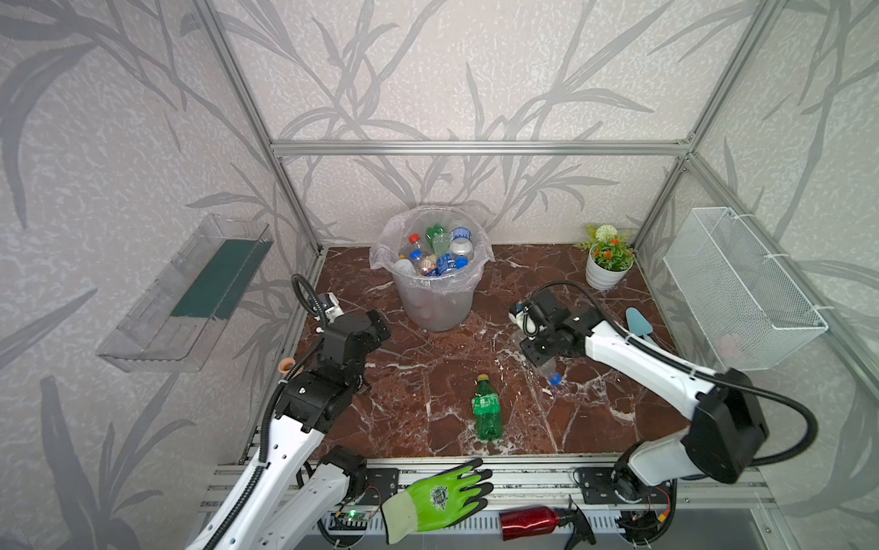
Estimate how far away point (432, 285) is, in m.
0.79
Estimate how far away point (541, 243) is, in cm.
125.4
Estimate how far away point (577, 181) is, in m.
1.07
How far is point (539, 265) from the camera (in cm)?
117.9
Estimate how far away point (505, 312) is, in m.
1.05
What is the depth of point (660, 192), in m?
1.09
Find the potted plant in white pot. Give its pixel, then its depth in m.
(610, 257), 0.989 m
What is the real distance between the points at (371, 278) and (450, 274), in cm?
45.4
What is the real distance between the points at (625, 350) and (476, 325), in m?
0.54
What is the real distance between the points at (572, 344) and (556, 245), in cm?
71.0
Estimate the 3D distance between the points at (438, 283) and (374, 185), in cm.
48.1
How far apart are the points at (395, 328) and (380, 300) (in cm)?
11.9
